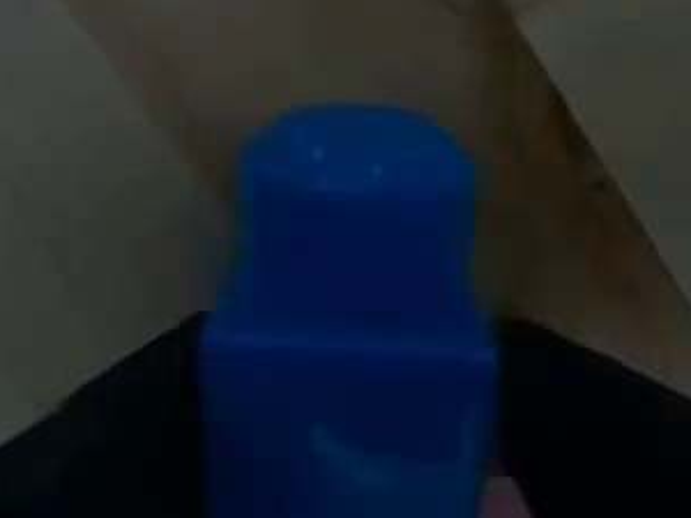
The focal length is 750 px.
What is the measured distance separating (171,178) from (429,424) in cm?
4.9

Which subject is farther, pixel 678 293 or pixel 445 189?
pixel 678 293

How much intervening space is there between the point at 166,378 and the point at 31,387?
0.166 feet

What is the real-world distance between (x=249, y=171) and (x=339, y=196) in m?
0.01

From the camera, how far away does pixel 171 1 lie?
9.7 centimetres

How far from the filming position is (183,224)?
10.9cm

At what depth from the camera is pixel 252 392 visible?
89 millimetres

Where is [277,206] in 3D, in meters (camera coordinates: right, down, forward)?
(-0.008, -0.006, 0.089)

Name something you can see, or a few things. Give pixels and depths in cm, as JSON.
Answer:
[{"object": "blue block", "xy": [348, 371], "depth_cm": 8.9}]

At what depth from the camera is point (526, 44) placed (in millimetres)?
98

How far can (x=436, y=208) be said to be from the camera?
8.9cm

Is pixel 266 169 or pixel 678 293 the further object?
pixel 678 293

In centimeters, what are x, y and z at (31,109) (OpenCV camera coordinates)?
(-4.5, -2.1, 10.3)

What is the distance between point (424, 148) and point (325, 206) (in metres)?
0.01

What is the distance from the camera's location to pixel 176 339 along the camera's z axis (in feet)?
0.30

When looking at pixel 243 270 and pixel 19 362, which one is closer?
pixel 243 270

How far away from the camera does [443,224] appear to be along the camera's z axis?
9.0 cm

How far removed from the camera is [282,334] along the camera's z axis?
89 millimetres
